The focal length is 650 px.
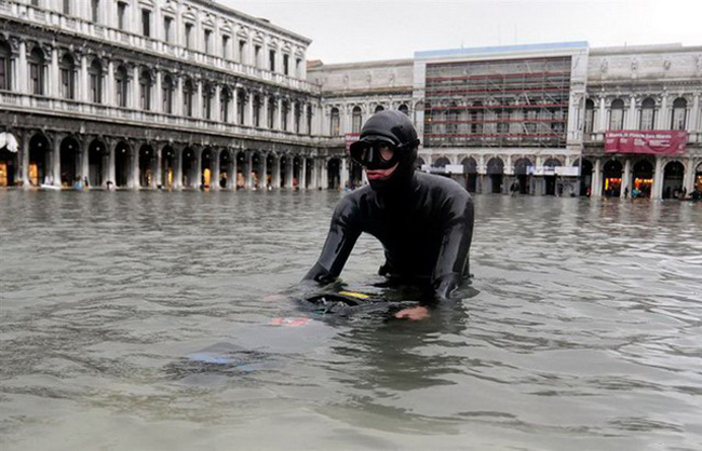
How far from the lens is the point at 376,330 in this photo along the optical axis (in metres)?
3.79

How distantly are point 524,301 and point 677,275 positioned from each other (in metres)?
2.56

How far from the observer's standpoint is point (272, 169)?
56.9 m

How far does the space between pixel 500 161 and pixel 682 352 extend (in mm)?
54511

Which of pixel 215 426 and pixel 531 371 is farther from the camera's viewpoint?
pixel 531 371

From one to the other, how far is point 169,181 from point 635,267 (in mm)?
42737

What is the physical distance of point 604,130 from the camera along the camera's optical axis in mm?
53906

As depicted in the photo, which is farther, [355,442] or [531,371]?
[531,371]

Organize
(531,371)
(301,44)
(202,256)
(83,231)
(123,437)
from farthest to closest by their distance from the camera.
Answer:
1. (301,44)
2. (83,231)
3. (202,256)
4. (531,371)
5. (123,437)

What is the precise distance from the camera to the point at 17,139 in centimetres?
3403

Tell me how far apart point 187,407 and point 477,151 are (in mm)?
56695

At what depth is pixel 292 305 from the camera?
4.45 m

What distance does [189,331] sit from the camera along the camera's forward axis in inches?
150

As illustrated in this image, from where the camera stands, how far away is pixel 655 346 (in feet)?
12.1

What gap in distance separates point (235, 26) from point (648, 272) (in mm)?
49312

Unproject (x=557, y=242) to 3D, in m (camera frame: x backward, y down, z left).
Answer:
(-10.48, 0.27, -3.31)

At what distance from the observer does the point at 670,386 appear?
9.59 ft

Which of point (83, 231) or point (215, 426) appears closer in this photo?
point (215, 426)

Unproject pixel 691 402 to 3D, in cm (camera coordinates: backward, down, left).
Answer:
(-270, 73, -140)

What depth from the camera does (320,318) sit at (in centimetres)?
400

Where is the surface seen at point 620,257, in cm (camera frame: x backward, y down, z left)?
(-833, 41, -343)

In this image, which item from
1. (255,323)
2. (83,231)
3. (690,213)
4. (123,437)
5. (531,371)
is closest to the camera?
(123,437)

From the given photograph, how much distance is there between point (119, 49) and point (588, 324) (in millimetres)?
41179
